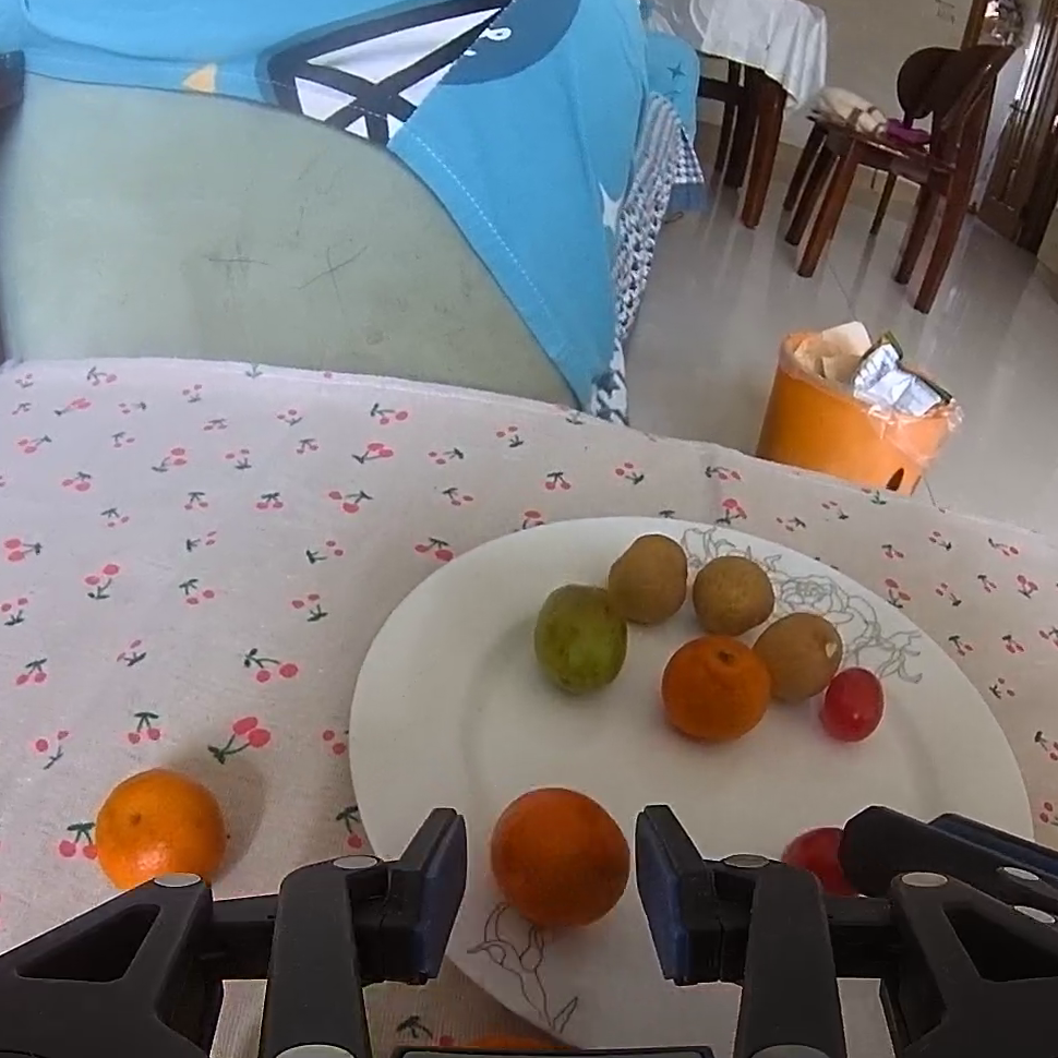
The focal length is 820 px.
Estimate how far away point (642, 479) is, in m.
0.345
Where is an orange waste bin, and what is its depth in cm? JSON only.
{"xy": [855, 421], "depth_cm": 70.0}
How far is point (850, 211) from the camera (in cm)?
279.2
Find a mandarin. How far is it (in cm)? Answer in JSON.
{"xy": [713, 687], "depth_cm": 22.6}
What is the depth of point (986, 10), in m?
3.162
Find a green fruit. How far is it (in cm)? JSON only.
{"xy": [577, 637], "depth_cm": 23.2}
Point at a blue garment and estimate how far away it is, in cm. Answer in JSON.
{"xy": [293, 40], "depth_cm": 25.5}
